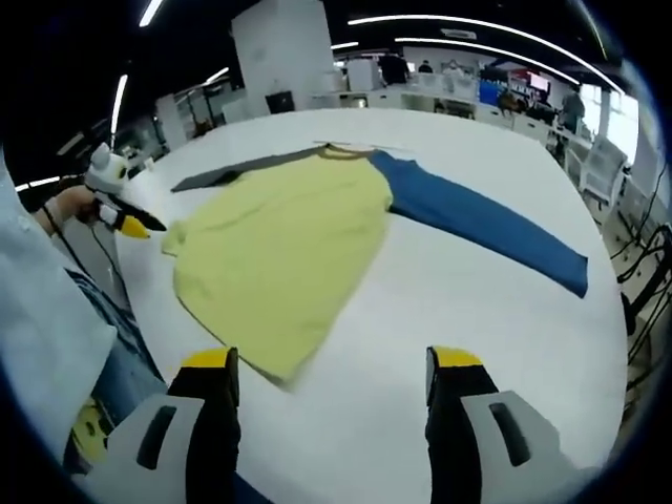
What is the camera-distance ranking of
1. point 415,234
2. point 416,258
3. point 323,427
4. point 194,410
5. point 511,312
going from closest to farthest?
point 194,410 → point 323,427 → point 511,312 → point 416,258 → point 415,234

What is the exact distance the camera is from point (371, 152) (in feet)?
1.412

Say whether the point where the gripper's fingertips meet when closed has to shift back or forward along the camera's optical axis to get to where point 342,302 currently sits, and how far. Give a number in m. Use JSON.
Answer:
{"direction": "forward", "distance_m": 0.063}

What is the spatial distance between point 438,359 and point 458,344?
0.078 m

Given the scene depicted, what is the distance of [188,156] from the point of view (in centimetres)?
88.9

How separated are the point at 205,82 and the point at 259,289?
23.497 ft

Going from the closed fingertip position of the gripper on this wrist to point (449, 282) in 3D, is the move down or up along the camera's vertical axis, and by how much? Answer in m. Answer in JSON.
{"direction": "up", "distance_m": 0.026}

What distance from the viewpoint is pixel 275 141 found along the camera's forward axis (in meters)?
0.659

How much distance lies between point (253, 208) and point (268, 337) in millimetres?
225

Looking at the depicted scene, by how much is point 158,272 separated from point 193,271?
92mm

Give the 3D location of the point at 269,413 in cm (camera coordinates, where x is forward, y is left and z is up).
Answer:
(12.8, 4.7, -12.0)

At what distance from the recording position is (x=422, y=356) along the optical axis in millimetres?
146

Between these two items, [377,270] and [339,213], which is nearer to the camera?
[377,270]

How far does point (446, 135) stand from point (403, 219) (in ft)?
1.493

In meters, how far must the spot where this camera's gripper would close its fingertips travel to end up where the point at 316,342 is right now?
0.048

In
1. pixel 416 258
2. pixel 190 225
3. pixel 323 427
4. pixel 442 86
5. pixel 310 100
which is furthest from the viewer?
pixel 310 100

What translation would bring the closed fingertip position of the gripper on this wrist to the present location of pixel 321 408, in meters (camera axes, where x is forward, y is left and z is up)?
(0.001, 0.019, -0.056)

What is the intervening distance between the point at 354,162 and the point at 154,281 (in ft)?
1.336

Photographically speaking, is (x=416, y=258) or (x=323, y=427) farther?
(x=416, y=258)

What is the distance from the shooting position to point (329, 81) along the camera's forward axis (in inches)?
82.75

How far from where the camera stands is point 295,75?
2.214 meters

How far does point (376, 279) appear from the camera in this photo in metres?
0.206

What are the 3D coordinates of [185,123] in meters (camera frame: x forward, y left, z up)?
(4.630, 4.291, 3.752)

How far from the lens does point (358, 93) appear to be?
203.5 cm

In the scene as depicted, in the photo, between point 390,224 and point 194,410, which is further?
point 390,224

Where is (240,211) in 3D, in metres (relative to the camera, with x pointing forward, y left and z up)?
(0.334, 0.147, 0.065)

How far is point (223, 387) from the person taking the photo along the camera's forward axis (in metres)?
0.068
